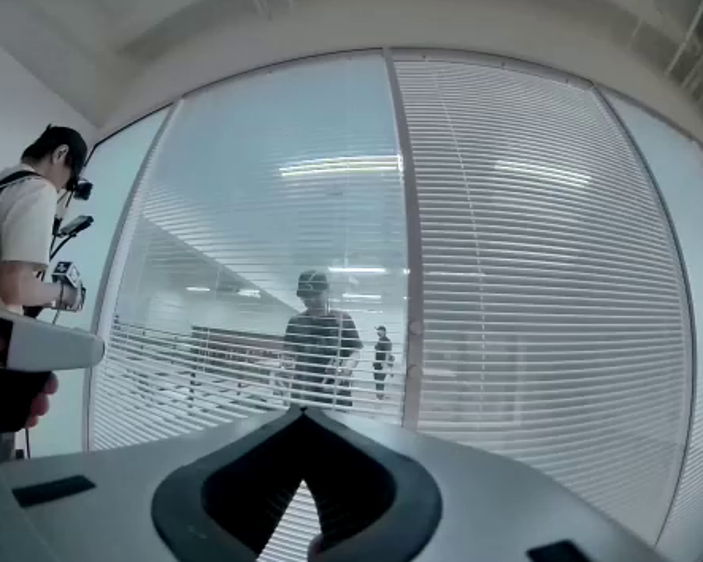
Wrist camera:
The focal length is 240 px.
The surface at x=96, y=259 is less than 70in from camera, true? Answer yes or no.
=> yes
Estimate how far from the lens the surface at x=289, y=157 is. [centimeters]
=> about 73.2cm
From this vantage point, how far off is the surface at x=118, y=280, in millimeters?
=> about 649mm
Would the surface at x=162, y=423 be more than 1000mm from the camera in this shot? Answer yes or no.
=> no
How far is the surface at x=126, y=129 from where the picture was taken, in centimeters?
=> about 108.3cm
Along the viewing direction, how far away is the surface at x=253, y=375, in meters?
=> about 0.526m
